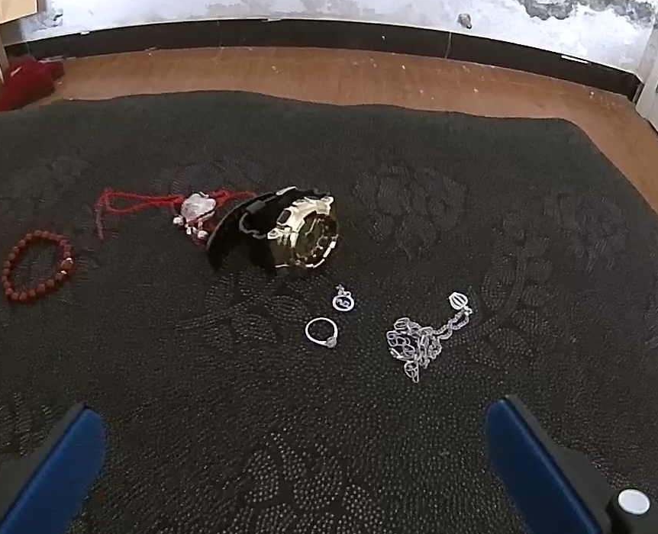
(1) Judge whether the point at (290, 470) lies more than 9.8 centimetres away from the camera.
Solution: yes
